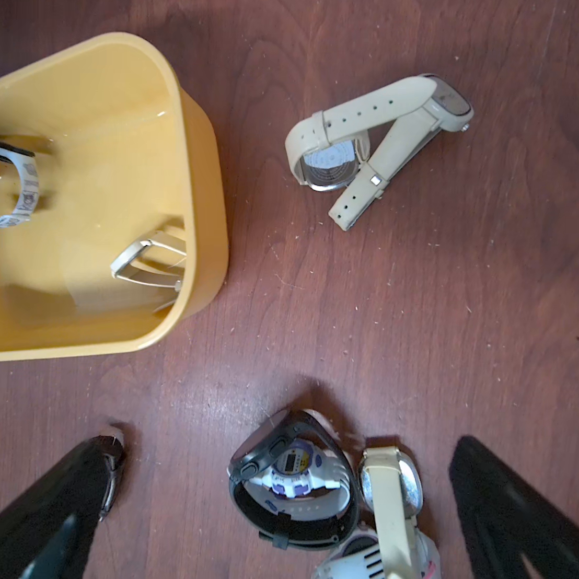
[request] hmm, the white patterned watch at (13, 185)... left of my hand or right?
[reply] Pretty sure it's left.
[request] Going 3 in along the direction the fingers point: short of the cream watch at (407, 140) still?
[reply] Yes
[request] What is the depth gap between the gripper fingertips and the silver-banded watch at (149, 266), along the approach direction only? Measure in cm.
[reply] The silver-banded watch at (149, 266): 16 cm.
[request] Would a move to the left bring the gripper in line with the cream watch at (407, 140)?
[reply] No
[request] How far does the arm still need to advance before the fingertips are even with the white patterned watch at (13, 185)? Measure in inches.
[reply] Estimated 9 in.
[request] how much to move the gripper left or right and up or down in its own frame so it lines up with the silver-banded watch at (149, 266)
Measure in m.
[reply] Go 0.10 m left and 0.03 m down.
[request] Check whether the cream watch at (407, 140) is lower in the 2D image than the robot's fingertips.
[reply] No.
